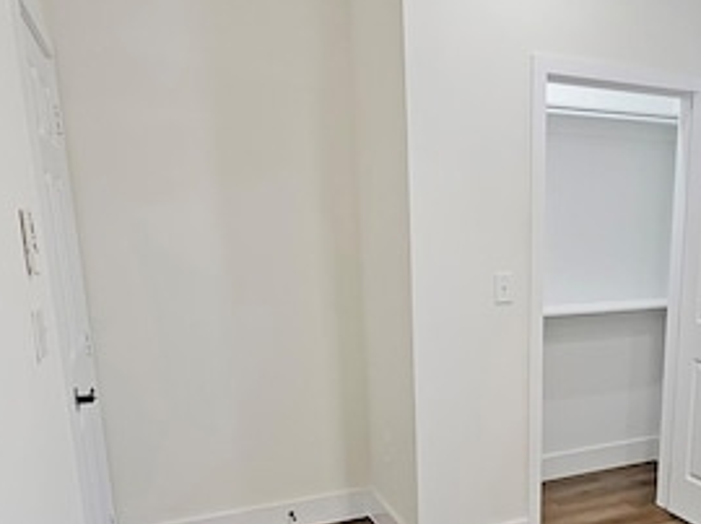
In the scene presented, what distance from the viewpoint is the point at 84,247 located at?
2.96 m

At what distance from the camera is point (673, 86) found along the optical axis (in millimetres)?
2812

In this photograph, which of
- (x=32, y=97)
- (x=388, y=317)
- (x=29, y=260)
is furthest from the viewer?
(x=388, y=317)

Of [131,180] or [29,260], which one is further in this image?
[131,180]

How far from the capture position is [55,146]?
8.93ft

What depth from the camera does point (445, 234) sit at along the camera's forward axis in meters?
2.59

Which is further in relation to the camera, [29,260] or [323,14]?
[323,14]

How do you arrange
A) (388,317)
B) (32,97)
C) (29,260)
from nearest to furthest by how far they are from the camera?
(29,260)
(32,97)
(388,317)

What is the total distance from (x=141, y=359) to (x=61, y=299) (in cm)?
69

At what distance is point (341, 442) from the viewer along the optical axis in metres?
3.23

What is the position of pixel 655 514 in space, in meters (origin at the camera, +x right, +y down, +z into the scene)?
(1.53, 1.27, 2.96)

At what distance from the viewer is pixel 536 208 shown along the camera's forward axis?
2663mm

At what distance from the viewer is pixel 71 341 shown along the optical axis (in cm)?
247

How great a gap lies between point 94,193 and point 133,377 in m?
0.74

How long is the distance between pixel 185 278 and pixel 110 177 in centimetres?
46

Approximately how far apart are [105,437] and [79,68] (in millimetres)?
1418

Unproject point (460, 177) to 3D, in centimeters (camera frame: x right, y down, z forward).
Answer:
(45, -31, 259)

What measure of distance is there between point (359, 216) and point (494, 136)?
0.80 m

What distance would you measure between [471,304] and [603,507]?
1.45 meters

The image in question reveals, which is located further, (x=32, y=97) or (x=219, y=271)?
(x=219, y=271)

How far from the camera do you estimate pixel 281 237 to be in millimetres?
3132

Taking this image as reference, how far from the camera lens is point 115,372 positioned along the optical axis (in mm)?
3014

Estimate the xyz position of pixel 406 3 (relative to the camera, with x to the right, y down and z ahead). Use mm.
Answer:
(241, -896, 2545)
